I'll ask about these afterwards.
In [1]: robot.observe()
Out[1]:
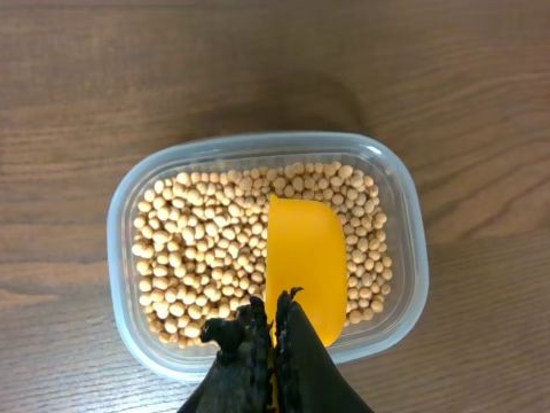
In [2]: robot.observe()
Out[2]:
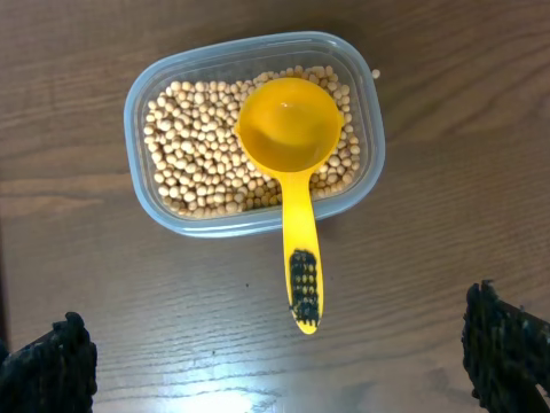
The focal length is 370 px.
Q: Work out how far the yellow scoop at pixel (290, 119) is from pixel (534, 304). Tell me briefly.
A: About 24.7 centimeters, straight-line.
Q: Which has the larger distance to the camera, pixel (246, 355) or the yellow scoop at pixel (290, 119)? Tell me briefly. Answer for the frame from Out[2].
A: Pixel (246, 355) is the farther one.
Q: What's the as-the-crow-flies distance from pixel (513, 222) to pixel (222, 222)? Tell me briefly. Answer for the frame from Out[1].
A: I'd say 22.9 centimeters.
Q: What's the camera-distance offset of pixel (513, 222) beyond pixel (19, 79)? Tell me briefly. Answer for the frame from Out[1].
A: 4.9 centimeters, approximately.
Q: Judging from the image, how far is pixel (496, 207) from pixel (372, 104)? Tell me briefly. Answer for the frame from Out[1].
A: They're about 12.5 centimeters apart.
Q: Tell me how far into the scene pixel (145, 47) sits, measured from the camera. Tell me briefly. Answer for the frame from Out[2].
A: About 30.9 centimeters from the camera.
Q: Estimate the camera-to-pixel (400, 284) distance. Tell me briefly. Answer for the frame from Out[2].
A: Pixel (400, 284) sits about 30.3 centimeters away.
